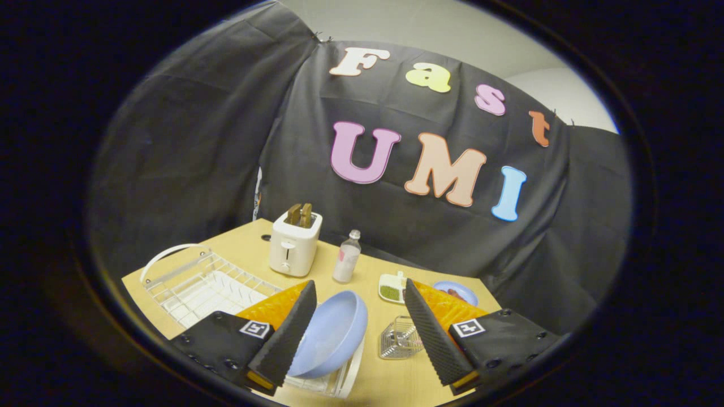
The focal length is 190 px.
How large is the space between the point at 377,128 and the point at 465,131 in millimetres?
430

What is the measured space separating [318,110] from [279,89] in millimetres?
296

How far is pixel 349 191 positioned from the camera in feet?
2.879

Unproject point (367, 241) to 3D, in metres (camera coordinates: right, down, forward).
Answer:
(0.005, 0.171, 0.907)

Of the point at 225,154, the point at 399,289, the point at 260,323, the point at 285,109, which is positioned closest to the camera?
the point at 260,323

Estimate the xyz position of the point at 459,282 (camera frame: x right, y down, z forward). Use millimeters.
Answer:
(390, 343, 653)

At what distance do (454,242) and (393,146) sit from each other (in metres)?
0.596

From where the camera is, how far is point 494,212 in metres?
0.753

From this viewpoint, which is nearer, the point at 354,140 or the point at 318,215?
the point at 318,215

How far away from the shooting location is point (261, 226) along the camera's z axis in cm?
78.9

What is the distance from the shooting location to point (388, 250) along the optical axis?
35.23 inches

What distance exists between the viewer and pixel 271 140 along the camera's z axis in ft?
2.783

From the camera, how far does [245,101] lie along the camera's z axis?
586 mm

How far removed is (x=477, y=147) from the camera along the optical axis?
2.393 feet

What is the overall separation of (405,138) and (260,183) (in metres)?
0.818

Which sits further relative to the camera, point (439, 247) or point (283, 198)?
point (283, 198)

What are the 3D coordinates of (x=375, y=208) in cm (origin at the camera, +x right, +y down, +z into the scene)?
(4.2, -1.1, 86.9)

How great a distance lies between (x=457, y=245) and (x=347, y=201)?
0.594m

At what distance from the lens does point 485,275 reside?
0.768 meters

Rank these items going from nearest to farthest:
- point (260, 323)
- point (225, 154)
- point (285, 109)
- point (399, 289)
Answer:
point (260, 323) → point (399, 289) → point (225, 154) → point (285, 109)

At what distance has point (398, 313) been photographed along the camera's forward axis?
45.0 cm

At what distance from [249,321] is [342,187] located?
840 millimetres

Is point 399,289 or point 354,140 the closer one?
point 399,289
